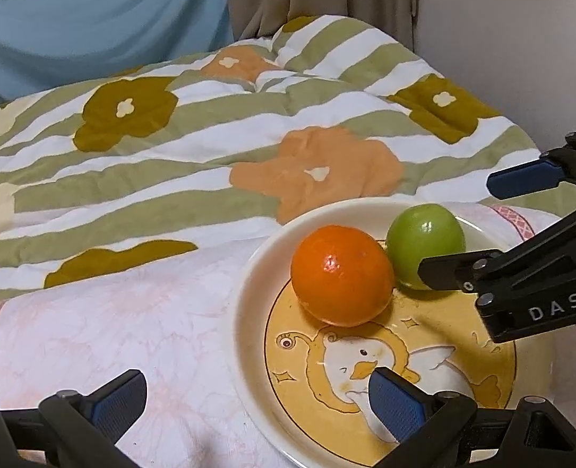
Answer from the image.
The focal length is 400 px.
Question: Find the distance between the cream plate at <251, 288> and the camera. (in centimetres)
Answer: Approximately 23.7 cm.

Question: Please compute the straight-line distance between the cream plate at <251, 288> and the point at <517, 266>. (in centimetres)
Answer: About 15.1 cm apart.

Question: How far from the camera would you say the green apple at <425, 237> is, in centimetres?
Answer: 23.2 cm, roughly.

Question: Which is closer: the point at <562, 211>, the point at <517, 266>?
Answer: The point at <517, 266>, by the look of it.

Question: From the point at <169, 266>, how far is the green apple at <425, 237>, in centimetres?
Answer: Somewhere around 19.2 cm.

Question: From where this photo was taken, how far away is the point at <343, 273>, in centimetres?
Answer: It's roughly 21.6 cm from the lens.

